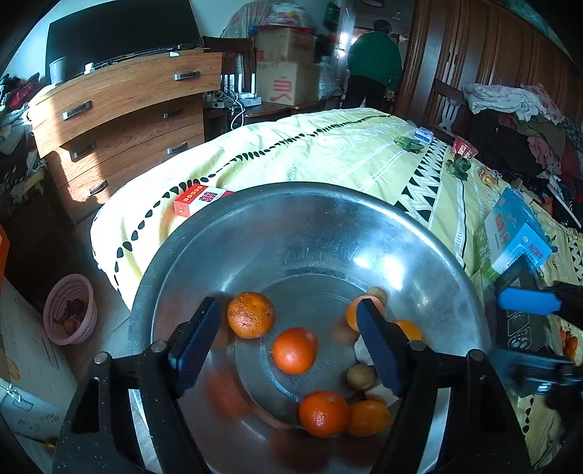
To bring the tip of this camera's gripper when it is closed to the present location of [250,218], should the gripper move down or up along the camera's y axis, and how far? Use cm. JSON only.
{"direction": "up", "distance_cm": 5.7}

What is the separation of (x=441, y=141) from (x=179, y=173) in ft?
4.057

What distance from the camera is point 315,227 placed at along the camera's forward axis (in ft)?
0.760

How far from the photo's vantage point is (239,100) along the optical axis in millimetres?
1111

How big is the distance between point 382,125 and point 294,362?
985mm

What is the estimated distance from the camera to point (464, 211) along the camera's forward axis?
436mm

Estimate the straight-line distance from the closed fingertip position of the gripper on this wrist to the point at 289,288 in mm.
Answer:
98

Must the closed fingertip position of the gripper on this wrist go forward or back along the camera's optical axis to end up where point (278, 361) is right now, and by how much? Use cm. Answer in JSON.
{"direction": "forward", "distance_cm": 2.3}

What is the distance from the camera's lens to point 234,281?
0.646 ft

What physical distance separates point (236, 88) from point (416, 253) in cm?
144.0

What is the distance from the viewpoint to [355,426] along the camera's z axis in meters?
0.120

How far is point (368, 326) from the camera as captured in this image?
0.096 meters

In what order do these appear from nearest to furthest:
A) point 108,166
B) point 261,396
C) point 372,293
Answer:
point 261,396 → point 372,293 → point 108,166

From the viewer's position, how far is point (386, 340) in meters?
0.077

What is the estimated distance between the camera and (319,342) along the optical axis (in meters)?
0.194

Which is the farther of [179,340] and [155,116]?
[155,116]

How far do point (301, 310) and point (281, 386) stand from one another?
0.077 meters

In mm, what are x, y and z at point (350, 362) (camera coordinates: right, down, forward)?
(55, 111, 183)

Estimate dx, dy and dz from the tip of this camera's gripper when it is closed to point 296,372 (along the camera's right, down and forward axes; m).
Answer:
(0.004, 0.063, 0.019)

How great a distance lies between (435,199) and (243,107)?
3.617 feet

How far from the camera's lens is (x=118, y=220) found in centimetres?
25.5

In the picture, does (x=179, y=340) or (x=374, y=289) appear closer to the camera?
(x=179, y=340)

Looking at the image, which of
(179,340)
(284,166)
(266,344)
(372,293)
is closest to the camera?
(179,340)

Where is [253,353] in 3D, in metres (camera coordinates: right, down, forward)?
(-0.034, 0.096, 0.177)

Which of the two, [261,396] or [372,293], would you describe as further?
[372,293]

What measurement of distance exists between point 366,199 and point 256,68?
5.258 ft

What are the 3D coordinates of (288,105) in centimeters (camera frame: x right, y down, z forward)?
(-2.1, -96.2, 134.8)
